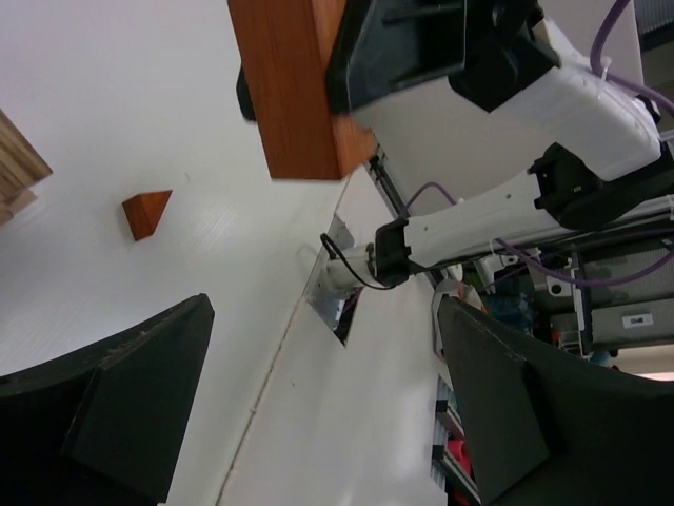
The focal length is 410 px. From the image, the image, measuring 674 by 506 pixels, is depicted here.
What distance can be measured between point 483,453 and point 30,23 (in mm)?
490

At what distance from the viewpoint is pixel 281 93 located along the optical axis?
13.1cm

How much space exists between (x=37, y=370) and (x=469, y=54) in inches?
10.89

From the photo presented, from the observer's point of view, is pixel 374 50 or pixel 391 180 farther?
pixel 391 180

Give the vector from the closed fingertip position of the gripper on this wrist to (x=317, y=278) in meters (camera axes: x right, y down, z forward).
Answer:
(-0.031, 0.022, 0.512)

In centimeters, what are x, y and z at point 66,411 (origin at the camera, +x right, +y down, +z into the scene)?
(-4.9, 2.8, 7.2)

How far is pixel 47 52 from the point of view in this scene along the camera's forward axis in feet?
1.243

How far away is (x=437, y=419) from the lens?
3.098 feet

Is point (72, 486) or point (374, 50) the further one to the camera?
point (374, 50)

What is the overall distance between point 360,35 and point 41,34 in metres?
0.403

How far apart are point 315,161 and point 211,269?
1.246 ft

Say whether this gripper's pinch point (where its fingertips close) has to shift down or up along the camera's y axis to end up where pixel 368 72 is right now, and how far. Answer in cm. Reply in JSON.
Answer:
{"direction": "up", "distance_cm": 7.7}

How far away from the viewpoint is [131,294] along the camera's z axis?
0.394m

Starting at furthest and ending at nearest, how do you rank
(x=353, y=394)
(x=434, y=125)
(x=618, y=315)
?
1. (x=618, y=315)
2. (x=434, y=125)
3. (x=353, y=394)

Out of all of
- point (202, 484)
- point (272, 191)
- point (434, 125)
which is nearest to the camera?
point (202, 484)

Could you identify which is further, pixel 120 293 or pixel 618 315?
pixel 618 315

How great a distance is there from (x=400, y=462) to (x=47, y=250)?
2.180 feet

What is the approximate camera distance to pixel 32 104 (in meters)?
0.356

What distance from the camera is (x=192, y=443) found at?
0.412m

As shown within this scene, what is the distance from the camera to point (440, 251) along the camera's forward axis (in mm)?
565

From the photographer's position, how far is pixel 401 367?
2.774ft

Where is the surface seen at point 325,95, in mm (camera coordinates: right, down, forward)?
(-5, -48, 125)

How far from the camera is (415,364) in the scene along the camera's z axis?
90.5 cm

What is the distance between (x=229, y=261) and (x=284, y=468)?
0.263 m

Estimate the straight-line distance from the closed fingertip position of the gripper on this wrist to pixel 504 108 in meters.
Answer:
0.250

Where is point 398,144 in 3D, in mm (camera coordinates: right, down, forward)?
(140, -263, 1002)

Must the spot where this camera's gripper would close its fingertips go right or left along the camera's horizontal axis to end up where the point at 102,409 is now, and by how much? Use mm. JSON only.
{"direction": "left", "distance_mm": 42}
